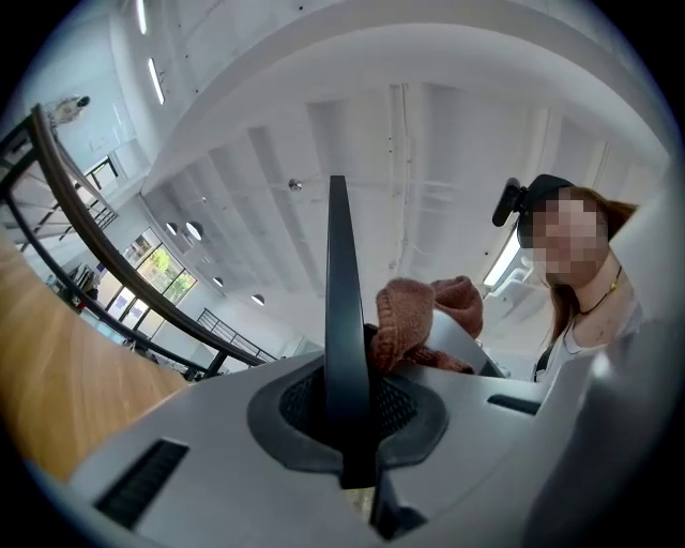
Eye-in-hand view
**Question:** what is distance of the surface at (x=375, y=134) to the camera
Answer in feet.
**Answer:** The depth of the surface at (x=375, y=134) is 5.9 ft.

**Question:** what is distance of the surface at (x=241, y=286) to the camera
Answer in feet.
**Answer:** The depth of the surface at (x=241, y=286) is 21.9 ft.

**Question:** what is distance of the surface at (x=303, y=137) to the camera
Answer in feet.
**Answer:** The depth of the surface at (x=303, y=137) is 7.2 ft.

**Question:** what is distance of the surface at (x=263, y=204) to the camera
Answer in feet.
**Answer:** The depth of the surface at (x=263, y=204) is 12.0 ft.

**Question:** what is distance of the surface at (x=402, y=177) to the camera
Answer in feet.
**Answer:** The depth of the surface at (x=402, y=177) is 6.8 ft.

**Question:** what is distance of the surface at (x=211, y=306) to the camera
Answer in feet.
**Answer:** The depth of the surface at (x=211, y=306) is 20.5 ft.

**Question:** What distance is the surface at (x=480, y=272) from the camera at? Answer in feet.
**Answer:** The surface at (x=480, y=272) appears at a camera distance of 8.3 ft.

